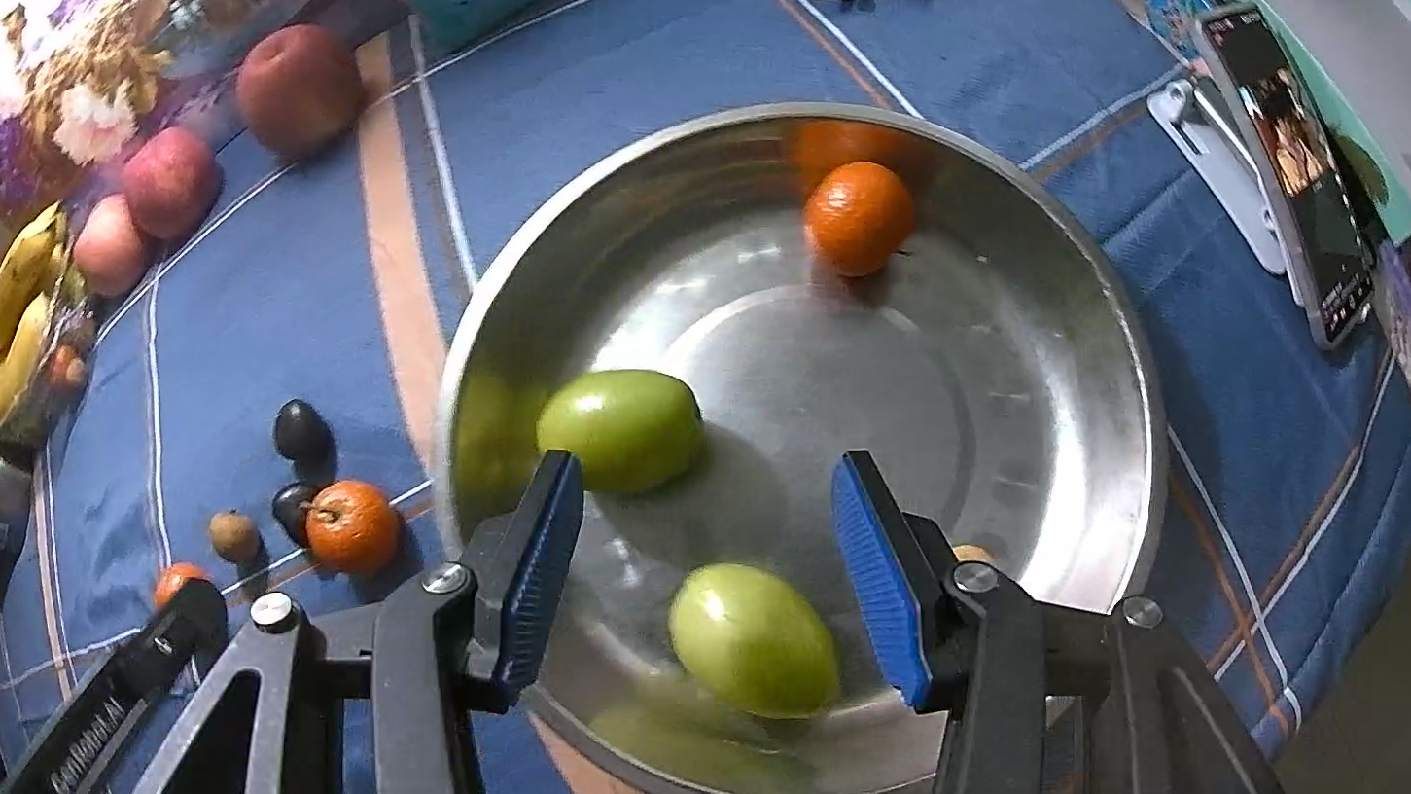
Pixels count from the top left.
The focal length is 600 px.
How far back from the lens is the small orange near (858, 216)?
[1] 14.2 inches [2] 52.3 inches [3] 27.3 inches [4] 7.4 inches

4

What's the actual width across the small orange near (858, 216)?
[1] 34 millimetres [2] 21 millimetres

1

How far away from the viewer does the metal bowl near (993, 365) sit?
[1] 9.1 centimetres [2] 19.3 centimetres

2

